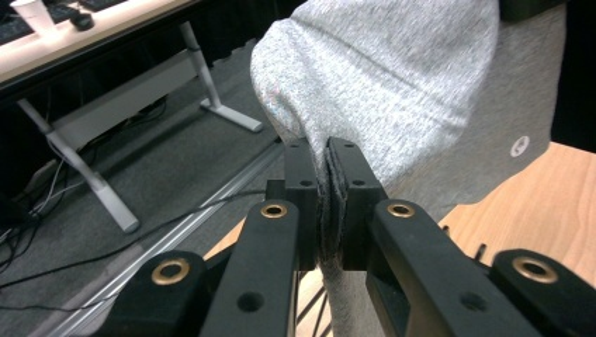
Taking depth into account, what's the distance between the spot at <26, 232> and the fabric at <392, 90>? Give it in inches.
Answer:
70.3 in
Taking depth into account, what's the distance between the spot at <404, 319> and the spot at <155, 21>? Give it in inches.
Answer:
40.7 in
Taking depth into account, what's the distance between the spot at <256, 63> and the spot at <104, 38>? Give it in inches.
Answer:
35.0 in
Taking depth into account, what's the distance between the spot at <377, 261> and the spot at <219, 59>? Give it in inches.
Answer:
97.0 in
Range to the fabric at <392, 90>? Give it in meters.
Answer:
0.154 m
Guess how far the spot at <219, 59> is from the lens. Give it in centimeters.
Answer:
230.6 cm
